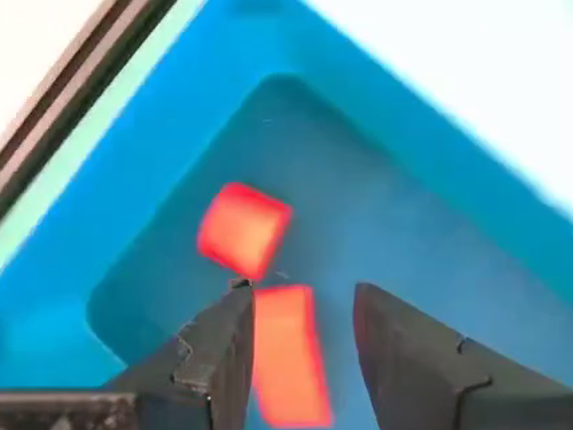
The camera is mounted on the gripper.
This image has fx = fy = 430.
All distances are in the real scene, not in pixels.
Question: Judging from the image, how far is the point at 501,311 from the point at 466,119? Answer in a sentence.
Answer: That's roughly 87 millimeters.

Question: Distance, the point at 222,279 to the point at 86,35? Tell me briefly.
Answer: 135 millimeters or so.

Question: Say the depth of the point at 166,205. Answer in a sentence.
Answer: The camera is 216 millimeters from the point at 166,205.

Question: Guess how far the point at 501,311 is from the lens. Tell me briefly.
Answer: Looks like 197 millimeters.

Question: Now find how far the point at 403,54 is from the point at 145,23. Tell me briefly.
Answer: About 123 millimeters.

